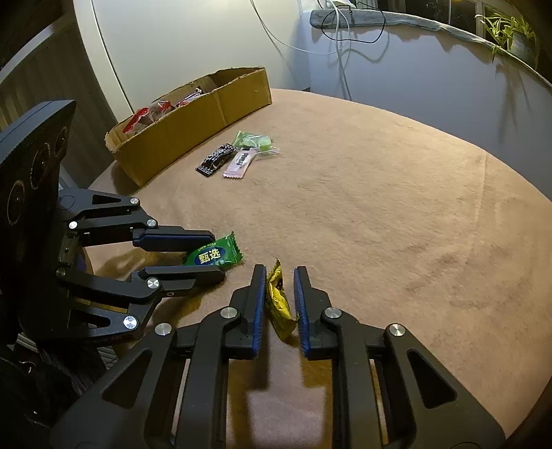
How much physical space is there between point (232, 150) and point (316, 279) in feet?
0.549

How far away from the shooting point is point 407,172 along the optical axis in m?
0.172

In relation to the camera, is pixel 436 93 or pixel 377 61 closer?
pixel 436 93

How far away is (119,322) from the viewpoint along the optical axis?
74mm

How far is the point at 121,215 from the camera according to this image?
129 millimetres

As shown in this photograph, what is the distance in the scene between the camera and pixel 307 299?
90 mm

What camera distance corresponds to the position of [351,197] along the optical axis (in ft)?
0.543

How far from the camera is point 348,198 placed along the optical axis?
0.541ft

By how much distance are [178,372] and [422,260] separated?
15.3 centimetres

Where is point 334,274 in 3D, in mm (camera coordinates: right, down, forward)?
(37, 36, 128)

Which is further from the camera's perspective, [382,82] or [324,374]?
[382,82]

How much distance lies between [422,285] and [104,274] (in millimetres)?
272

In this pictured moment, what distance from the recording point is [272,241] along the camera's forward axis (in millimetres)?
152

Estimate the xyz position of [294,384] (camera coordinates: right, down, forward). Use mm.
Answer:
(10, 92, 89)

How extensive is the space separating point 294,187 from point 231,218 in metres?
0.060

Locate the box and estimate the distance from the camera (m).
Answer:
(193, 125), 0.242 m

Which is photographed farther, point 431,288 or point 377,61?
point 377,61

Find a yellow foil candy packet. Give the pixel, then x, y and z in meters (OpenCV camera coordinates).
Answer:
(279, 301), at (0.001, 0.045, 0.108)

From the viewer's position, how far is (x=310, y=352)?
66mm
